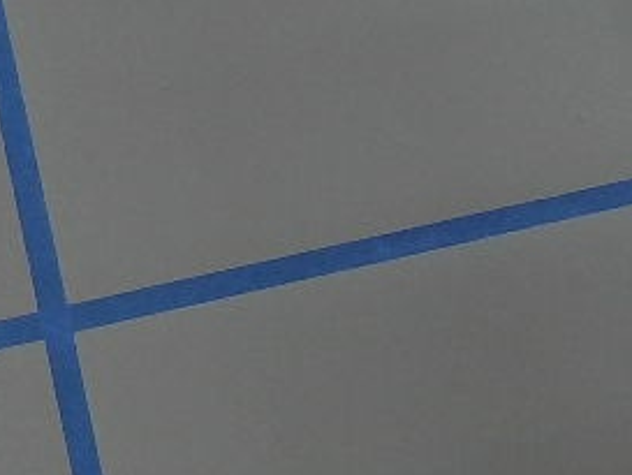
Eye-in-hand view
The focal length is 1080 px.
From the lens, the spot at (77,429) is about 39.3 cm away.
Along the camera's viewing axis, the spot at (334,256) is 40.1 cm out.
The z-distance from the camera to the spot at (130,191) is 40.0 cm.
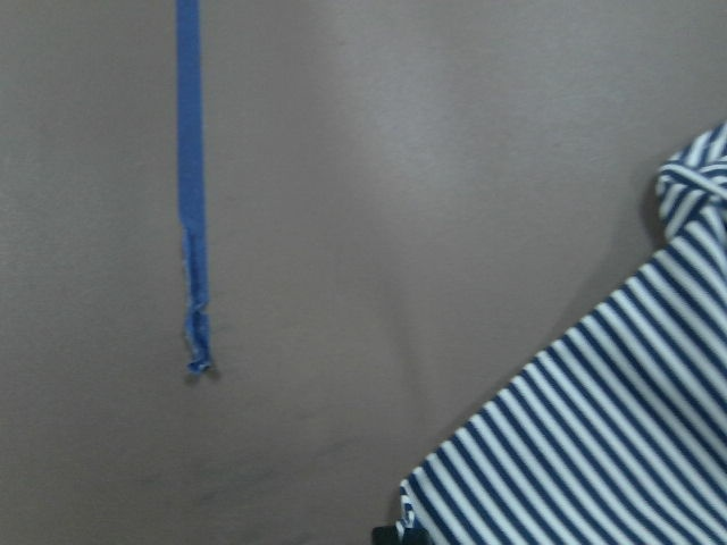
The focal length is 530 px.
From the lens, the spot at (326,87) is about 20.8 cm away.
Along the camera's viewing axis, the spot at (427,394) is 17.6 cm out.
The z-distance from the camera to the spot at (468,231) is 19.1 cm.
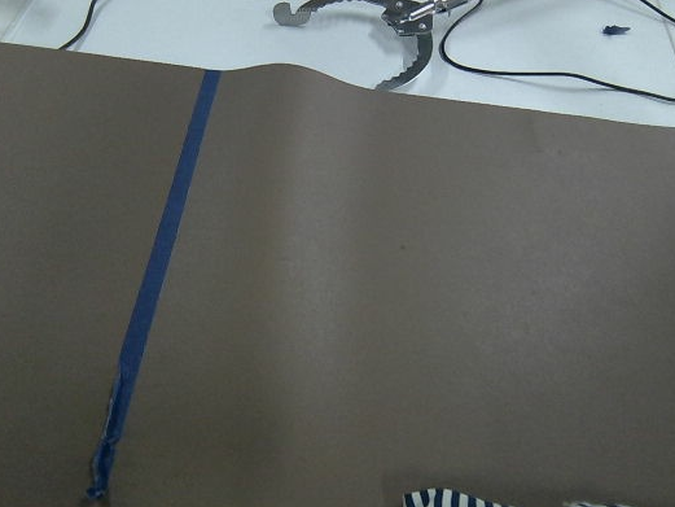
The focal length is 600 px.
From the lens, the spot at (189,483) is about 24.5 cm away.
Along the camera's viewing axis, the spot at (652,30) is 62.2 cm out.
The z-distance from the camera to the spot at (184,490) is 24.3 cm.
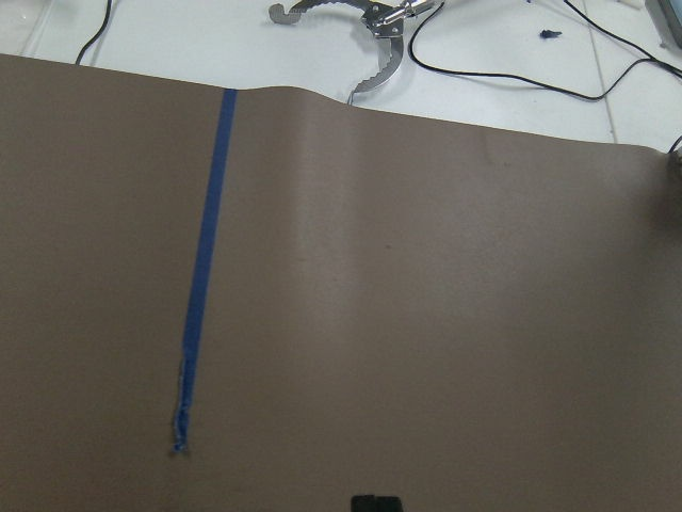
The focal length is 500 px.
From the lens, the spot at (571,456) is about 30.5 cm away.
Along the camera's viewing axis, the spot at (380,75) is 52.4 cm out.
The z-distance from the camera to the spot at (670,426) is 32.3 cm.
